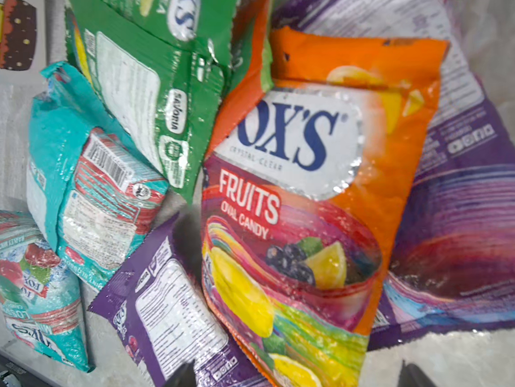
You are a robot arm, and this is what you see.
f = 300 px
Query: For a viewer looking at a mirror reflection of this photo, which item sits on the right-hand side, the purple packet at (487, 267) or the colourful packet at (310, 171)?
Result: the colourful packet
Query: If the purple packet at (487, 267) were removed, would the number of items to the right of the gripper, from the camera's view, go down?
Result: yes
